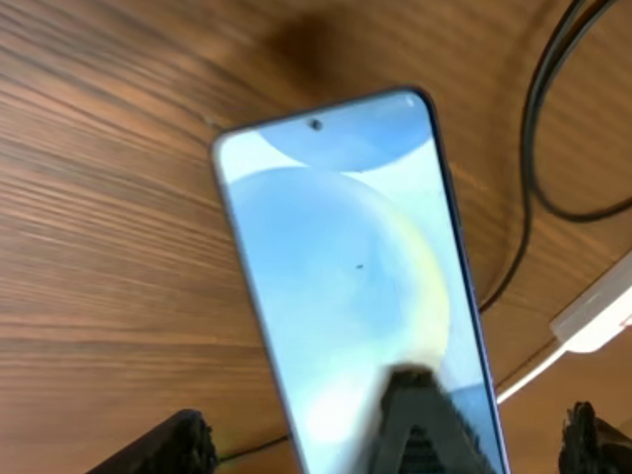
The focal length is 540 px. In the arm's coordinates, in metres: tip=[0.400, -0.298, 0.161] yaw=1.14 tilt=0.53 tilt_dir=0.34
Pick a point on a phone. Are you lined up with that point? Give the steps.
Phone: pixel (332, 174)
Going straight down, the gripper lands at: (223, 30)
Offset right in the picture ≈ 0.019 m
Offset up in the picture ≈ -0.019 m
Picture right, in the arm's axes = (cos(yaw), sin(yaw)) = (cos(1.14), sin(1.14)) = (0.418, 0.909)
Picture up, in the arm's axes = (-sin(yaw), cos(yaw)) = (-0.909, 0.418)
Move = offset right × picture right + offset up × picture up = 0.019 × (0.418, 0.909) + (-0.019) × (-0.909, 0.418) = (0.025, 0.009) m
Target = tip + move = (0.400, -0.298) + (0.025, 0.009) = (0.425, -0.289) m
Length of the move = √(0.025² + 0.009²) = 0.027 m
Lined up (within 0.02 m)? 0.027 ≥ 0.02, so no
